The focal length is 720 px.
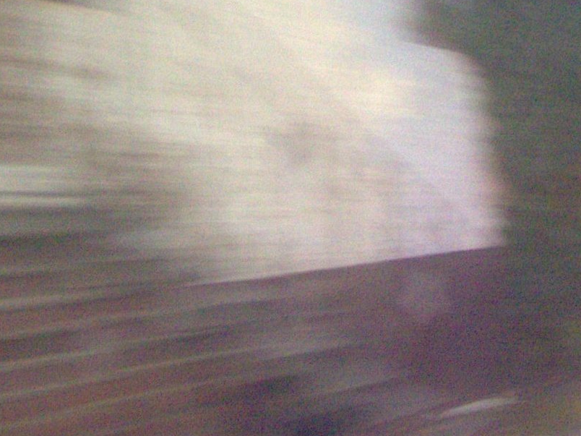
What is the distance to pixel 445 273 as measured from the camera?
4949 mm

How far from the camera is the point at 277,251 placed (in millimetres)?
4170

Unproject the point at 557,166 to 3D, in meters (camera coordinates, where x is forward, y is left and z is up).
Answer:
(5.26, -2.00, 0.37)

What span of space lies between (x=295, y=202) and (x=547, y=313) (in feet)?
7.96

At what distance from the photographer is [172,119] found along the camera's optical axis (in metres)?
3.82

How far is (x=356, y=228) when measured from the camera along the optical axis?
14.7 ft

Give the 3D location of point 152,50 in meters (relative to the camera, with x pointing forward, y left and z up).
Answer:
(3.76, 0.71, 0.83)

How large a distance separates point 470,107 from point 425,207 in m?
0.85

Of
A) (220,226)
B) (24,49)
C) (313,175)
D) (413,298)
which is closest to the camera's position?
(24,49)

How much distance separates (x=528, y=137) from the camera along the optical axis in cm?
512

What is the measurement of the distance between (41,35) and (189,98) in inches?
30.7

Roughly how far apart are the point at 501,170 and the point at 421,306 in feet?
4.00

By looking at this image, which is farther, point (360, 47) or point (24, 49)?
point (360, 47)

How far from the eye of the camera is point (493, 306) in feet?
17.1

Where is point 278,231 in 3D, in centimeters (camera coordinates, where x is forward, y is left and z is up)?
(414, 6, -7)

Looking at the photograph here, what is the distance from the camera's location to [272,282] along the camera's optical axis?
4089 millimetres

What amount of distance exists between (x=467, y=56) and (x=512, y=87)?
40 centimetres

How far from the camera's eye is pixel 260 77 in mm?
4144

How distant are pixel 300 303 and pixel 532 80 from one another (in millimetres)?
2451

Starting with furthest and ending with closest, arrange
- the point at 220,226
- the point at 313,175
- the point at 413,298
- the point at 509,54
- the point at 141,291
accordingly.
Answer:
1. the point at 509,54
2. the point at 413,298
3. the point at 313,175
4. the point at 220,226
5. the point at 141,291

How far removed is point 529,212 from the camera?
5232 mm

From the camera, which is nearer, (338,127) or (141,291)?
(141,291)

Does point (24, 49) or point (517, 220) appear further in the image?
point (517, 220)
